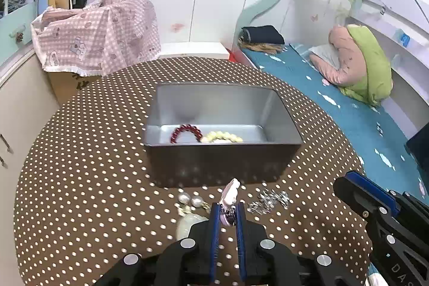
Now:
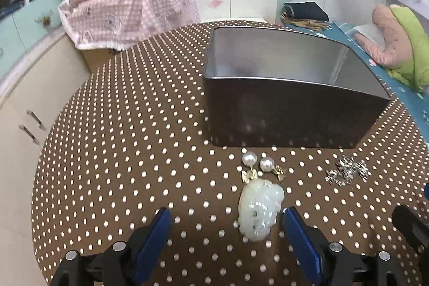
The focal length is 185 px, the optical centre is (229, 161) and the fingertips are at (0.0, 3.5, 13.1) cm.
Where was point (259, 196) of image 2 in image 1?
[190, 226]
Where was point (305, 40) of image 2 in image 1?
[239, 91]
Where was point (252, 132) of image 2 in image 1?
[187, 176]
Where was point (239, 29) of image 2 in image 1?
[181, 86]
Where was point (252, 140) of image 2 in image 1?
[188, 181]
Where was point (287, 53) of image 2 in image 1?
[221, 102]
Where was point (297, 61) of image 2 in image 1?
[233, 107]
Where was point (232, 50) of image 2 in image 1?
[174, 104]
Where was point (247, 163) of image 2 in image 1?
[182, 201]
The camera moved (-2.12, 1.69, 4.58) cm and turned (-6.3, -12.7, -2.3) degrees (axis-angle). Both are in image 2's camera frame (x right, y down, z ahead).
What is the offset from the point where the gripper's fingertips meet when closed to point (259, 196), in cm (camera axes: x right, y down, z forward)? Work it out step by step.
Match in image 1: (190, 226)
Lens distortion: too large to triangulate
Depth ≈ 12.5 cm
Right of the camera = (x - centre x) * depth / focal length = (259 - 229) * 12.5 / 185 = 2.0 cm
Down from the camera = (y - centre y) * depth / focal length = (196 - 161) * 12.5 / 185 = 2.4 cm
Offset = (right, down, depth) - fingertips = (2.0, 2.4, 12.5) - (0.0, 3.5, 13.1) = (2.0, -1.1, -0.6) cm
Between the fingers? maybe
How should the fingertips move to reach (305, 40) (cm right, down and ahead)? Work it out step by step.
Match in image 1: (239, 91)
Lens distortion: too large to triangulate
Depth ≈ 14.7 cm
Right of the camera ≈ 7.8 cm
Down from the camera ≈ -12.3 cm
Offset = (right, down, depth) - fingertips = (7.8, -12.3, 14.7) - (0.0, 3.5, 13.1) = (7.8, -15.8, 1.6) cm
Between the fingers? no
